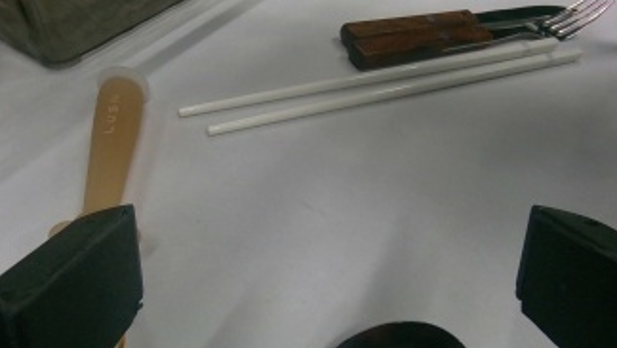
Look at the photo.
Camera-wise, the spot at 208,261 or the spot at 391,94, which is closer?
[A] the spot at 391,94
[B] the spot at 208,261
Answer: B
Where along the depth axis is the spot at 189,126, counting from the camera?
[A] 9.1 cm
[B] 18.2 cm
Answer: B
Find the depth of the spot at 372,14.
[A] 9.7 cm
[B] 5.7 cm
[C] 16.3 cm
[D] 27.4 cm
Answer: D
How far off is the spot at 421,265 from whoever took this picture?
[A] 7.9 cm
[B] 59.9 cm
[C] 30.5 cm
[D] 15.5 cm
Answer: D
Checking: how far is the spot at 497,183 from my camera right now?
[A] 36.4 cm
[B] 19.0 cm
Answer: B
